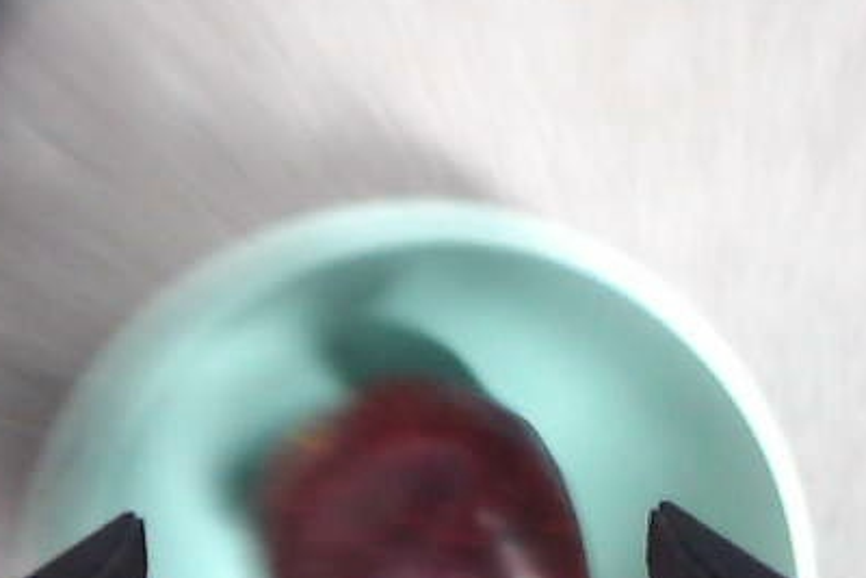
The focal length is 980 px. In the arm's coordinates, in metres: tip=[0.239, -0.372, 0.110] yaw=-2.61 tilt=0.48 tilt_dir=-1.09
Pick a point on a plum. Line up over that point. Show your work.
Plum: at (427, 561)
Spot straight below the gripper: (404, 516)
Offset right in the picture ≈ 0.003 m
Offset up in the picture ≈ -0.006 m
Picture right, in the arm's axes = (cos(yaw), sin(yaw)) = (cos(-2.61), sin(-2.61)) = (-0.862, -0.507)
Picture up, in the arm's axes = (-sin(yaw), cos(yaw)) = (0.507, -0.862)
Move = offset right * picture right + offset up * picture up = 0.003 * (-0.862, -0.507) + (-0.006) * (0.507, -0.862) = (-0.006, 0.004) m
New position = tip + move = (0.239, -0.372) + (-0.006, 0.004) = (0.233, -0.368) m
Length of the move = sqrt((-0.006)^2 + 0.004^2) = 0.007 m
Lined up to begin with (within 0.02 m)? 0.007 < 0.02, so yes
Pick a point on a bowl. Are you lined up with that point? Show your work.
Bowl: at (678, 366)
Spot straight below the gripper: (404, 516)
Offset right in the picture ≈ 0.045 m
Offset up in the picture ≈ 0.023 m
Picture right, in the arm's axes = (cos(yaw), sin(yaw)) = (cos(-2.61), sin(-2.61)) = (-0.862, -0.507)
Picture up, in the arm's axes = (-sin(yaw), cos(yaw)) = (0.507, -0.862)
Move = offset right * picture right + offset up * picture up = 0.045 * (-0.862, -0.507) + 0.023 * (0.507, -0.862) = (-0.027, -0.043) m
New position = tip + move = (0.239, -0.372) + (-0.027, -0.043) = (0.212, -0.415) m
Length of the move = sqrt((-0.027)^2 + (-0.043)^2) = 0.051 m
Lined up (within 0.02 m)? 0.051 >= 0.02, so no
